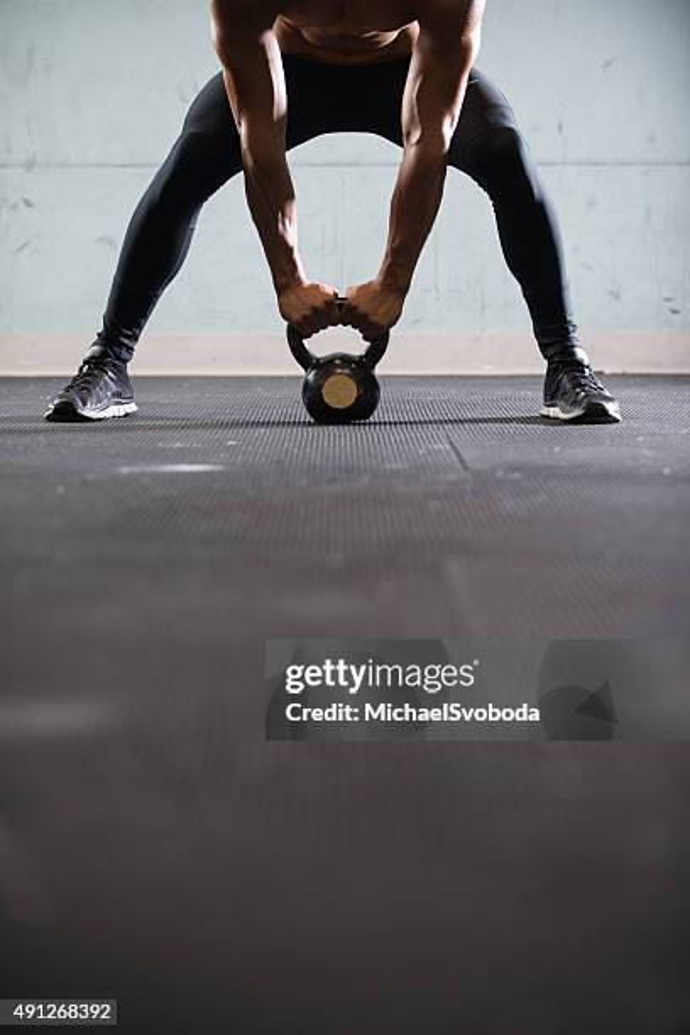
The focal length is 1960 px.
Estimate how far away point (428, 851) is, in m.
2.12
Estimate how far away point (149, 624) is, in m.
2.39
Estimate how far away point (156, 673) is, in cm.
229.9
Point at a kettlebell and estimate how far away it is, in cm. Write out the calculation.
Location: (339, 379)
Edges: (290, 323), (367, 420)
Apparent span = √((367 - 290)² + (420 - 323)²) = 124 px
Real span ≈ 24.6 cm
Distance = focal length × real span / apparent span = 1960 × 24.6 / 124 = 388.8 cm
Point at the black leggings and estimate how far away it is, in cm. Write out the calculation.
Location: (335, 115)
Edges: (139, 203), (538, 180)
Apparent span = √((538 - 139)² + (203 - 180)²) = 400 px
Real span ≈ 81.8 cm
Distance = focal length × real span / apparent span = 1960 × 81.8 / 400 = 400.8 cm
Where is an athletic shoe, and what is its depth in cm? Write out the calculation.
Location: (95, 393)
Edges: (46, 418), (127, 374)
Apparent span = √((127 - 46)² + (418 - 374)²) = 92 px
Real span ≈ 19.5 cm
Distance = focal length × real span / apparent span = 1960 × 19.5 / 92 = 415.4 cm
